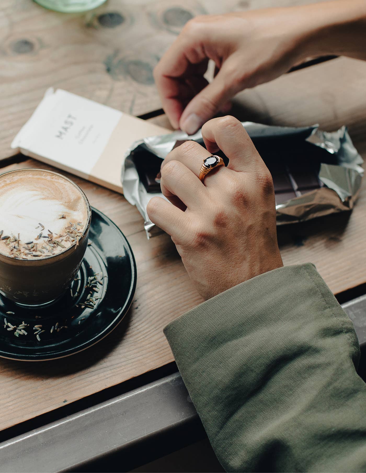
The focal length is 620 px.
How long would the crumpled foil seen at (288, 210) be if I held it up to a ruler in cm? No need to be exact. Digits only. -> 18
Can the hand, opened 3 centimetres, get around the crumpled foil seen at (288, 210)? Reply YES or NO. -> NO.
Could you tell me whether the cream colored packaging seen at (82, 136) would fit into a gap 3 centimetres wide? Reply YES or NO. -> NO.
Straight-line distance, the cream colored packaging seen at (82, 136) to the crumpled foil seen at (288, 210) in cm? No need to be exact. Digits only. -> 17
